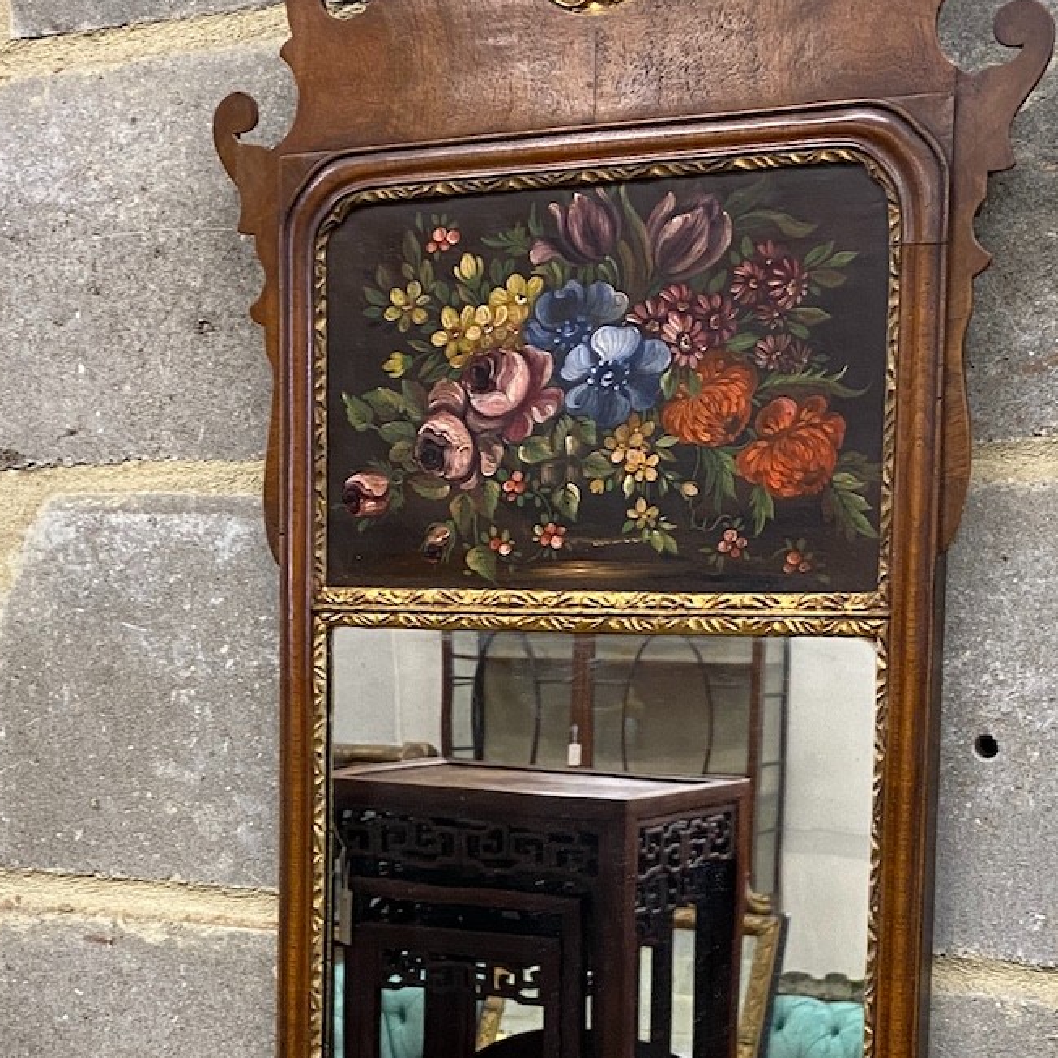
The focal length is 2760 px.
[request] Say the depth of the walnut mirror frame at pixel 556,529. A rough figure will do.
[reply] About 1.3 m
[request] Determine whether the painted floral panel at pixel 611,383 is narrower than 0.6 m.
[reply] Yes
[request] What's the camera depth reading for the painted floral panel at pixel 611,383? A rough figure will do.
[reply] About 1.3 m
